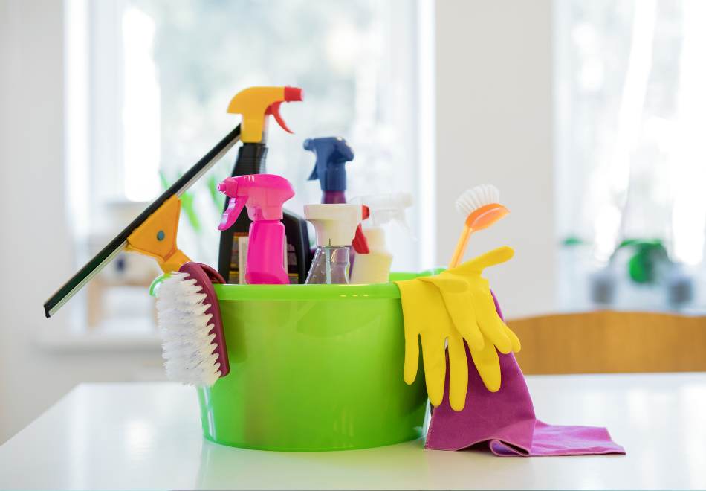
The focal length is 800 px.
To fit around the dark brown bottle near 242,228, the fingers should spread 11cm.
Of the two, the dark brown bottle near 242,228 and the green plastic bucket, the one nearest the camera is the green plastic bucket.
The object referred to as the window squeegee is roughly 30cm long.
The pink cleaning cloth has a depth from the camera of 92cm.
